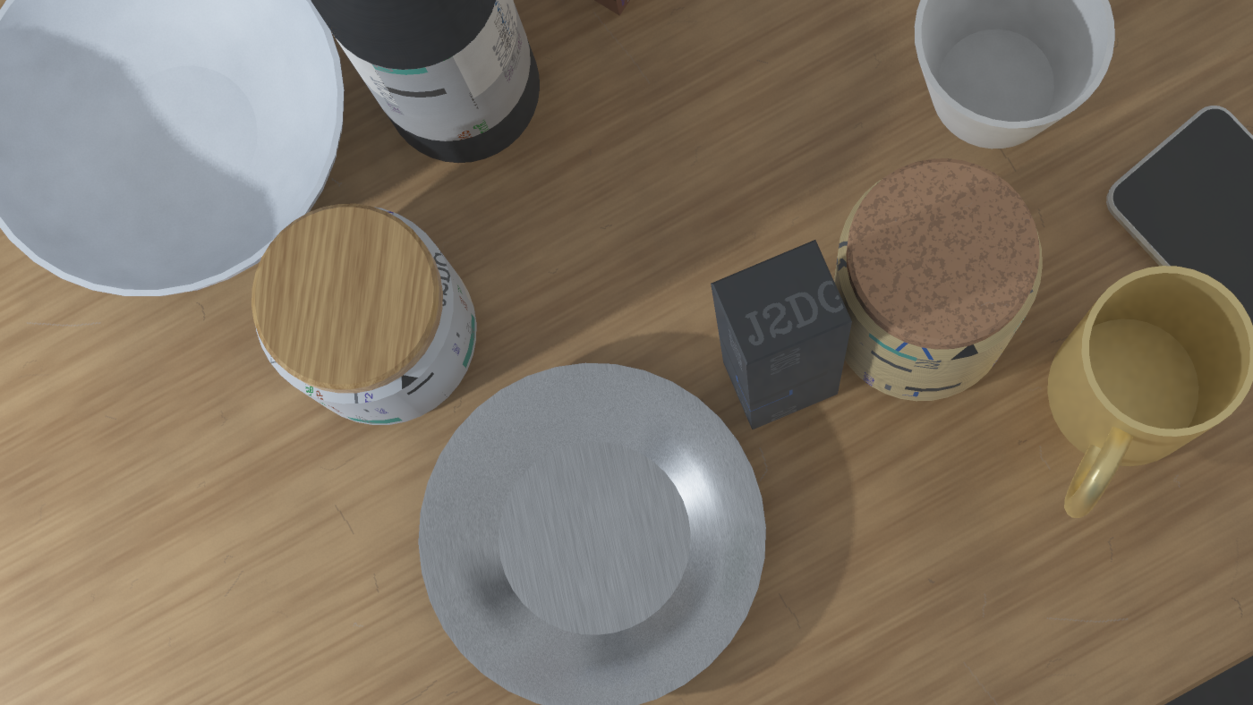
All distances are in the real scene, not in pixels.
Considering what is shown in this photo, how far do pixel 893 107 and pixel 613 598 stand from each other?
10.57 inches

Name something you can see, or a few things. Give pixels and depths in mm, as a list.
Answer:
- cup [1011, 63]: 981 mm
- plate [592, 536]: 958 mm

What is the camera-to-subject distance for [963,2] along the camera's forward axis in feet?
3.12

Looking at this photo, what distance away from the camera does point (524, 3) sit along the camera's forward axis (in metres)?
1.01

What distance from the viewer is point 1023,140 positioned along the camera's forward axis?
955mm

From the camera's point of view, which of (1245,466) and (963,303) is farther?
(1245,466)

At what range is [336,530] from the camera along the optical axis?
971 millimetres

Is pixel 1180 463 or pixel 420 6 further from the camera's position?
pixel 1180 463

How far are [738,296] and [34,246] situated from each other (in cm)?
36.1

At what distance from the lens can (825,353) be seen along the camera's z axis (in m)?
0.83

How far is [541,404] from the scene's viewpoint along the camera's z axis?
96.0cm

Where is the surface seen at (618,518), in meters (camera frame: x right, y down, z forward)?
(-0.004, 0.077, 0.959)

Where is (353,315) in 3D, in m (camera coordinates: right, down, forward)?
(-0.117, -0.016, 0.889)

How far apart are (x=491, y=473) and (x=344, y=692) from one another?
12.3cm

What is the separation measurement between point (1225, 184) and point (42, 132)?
0.56 m

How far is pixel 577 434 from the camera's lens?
3.164 feet

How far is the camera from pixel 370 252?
35.15 inches

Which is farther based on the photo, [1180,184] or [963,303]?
[1180,184]
